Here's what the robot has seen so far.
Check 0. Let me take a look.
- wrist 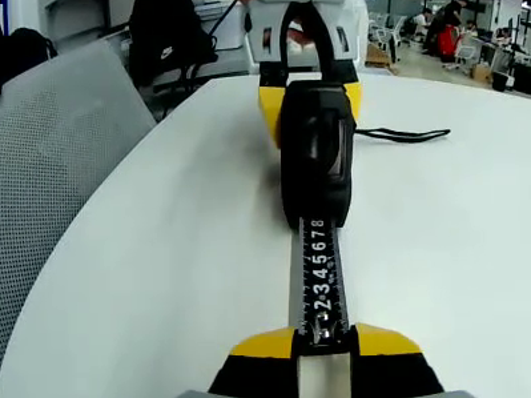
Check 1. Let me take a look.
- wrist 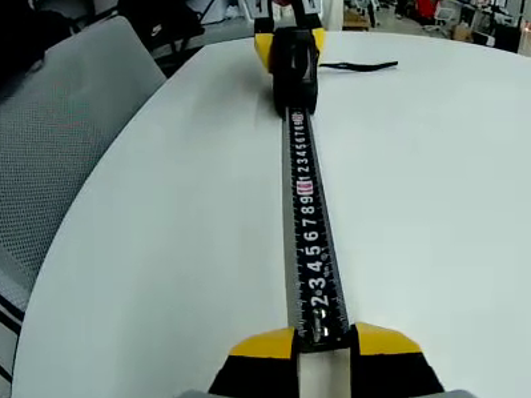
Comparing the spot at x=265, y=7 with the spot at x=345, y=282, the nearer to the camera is the spot at x=345, y=282.
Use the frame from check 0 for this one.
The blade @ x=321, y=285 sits 13.6 cm from the camera.
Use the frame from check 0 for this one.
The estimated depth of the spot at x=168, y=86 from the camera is 109.2 cm.
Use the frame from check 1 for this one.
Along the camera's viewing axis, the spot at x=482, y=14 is 257.9 cm out.
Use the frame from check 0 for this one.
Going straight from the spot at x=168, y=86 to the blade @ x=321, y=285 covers 118.0 cm.
